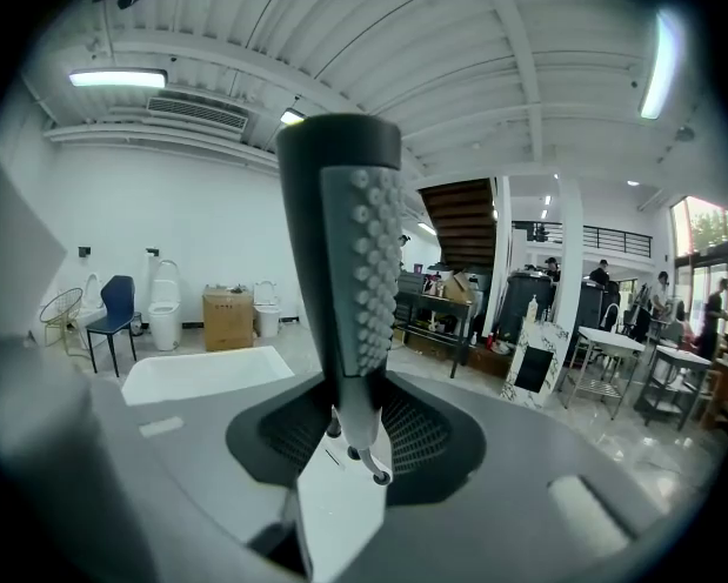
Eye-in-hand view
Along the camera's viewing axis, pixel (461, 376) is 1.865 meters out.
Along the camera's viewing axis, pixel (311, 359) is 2.044 meters out.
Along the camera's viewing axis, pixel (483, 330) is 2.201 meters out.
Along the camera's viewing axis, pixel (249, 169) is 2.154 meters out.
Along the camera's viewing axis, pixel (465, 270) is 3.160 meters out.
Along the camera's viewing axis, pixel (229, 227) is 2.161 meters out.
